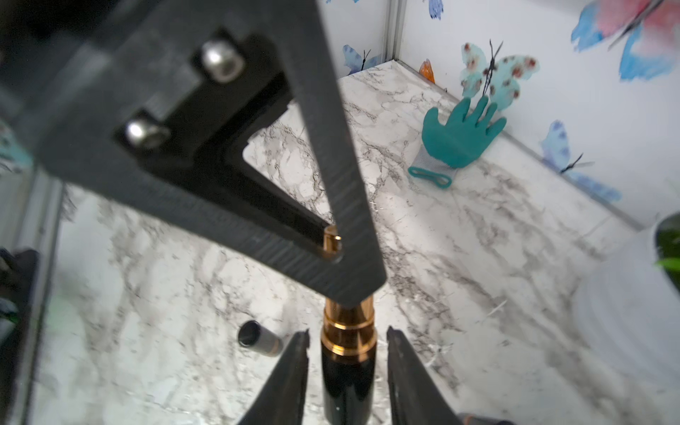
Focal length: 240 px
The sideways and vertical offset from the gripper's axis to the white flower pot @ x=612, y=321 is 238 mm to the right and 87 mm down.
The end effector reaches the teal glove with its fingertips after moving 191 mm to the right, 5 mm up and 347 mm forward.
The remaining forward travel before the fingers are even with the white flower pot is 86 mm.
